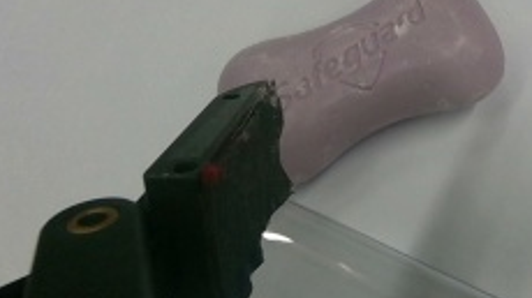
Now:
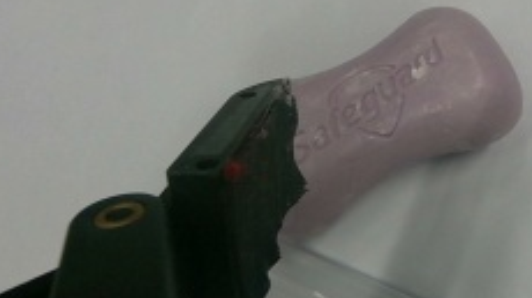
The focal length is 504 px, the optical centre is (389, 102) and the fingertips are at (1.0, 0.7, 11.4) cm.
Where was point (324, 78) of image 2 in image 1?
[309, 35]
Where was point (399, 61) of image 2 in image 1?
[382, 19]
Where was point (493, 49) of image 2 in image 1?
[476, 10]
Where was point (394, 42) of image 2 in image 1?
[379, 3]
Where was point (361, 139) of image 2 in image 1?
[343, 92]
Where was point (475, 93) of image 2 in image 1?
[456, 51]
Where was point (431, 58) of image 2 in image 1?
[414, 17]
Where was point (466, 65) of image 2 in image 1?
[448, 24]
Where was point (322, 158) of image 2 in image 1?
[303, 108]
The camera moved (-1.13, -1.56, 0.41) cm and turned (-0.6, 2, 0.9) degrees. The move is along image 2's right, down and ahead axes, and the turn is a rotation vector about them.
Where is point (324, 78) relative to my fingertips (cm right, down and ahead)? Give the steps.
In image 1: (309, 35)
Lens distortion: small
With the camera's turn undone = (309, 35) rotated by (0.6, -2, -0.9) degrees = (290, 31)
Parallax in y = 31 - 78 = -47 px
Pixels from centre = 31 - 102 = -71 px
Depth = (focal length * move down - pixels from centre * move ahead) / parallax = (504 * (-1.56) - (-71) * 0.41) / (-47) = (-786.24 - (-29.11)) / (-47) = -757.13 / (-47) = 16.1 cm
Right of the camera = (x - centre x) * depth / focal length = (324 - 389) * 16.1 / 504 = -2.1 cm
Down from the camera = (y - centre y) * depth / focal length = (78 - 102) * 16.1 / 504 = -0.8 cm
Offset = (right, down, depth) - fingertips = (-2.1, -0.8, 16.1) - (1.0, 0.7, 11.4) = (-3.1, -1.5, 4.7) cm
Is that point where the fingertips would close? no
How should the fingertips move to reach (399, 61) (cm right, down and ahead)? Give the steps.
In image 1: (382, 19)
Lens distortion: small
With the camera's turn undone = (382, 19) rotated by (0.6, -2, -0.9) degrees = (363, 14)
Parallax in y = 14 - 61 = -47 px
Pixels from centre = 14 - 102 = -88 px
Depth = (focal length * move down - pixels from centre * move ahead) / parallax = (504 * (-1.56) - (-88) * 0.41) / (-47) = (-786.24 - (-36.08)) / (-47) = -750.16 / (-47) = 16.0 cm
Right of the camera = (x - centre x) * depth / focal length = (399 - 389) * 16.0 / 504 = 0.3 cm
Down from the camera = (y - centre y) * depth / focal length = (61 - 102) * 16.0 / 504 = -1.3 cm
Offset = (right, down, depth) - fingertips = (0.3, -1.3, 16.0) - (1.0, 0.7, 11.4) = (-0.7, -2.0, 4.6) cm
Is that point where the fingertips would close? no
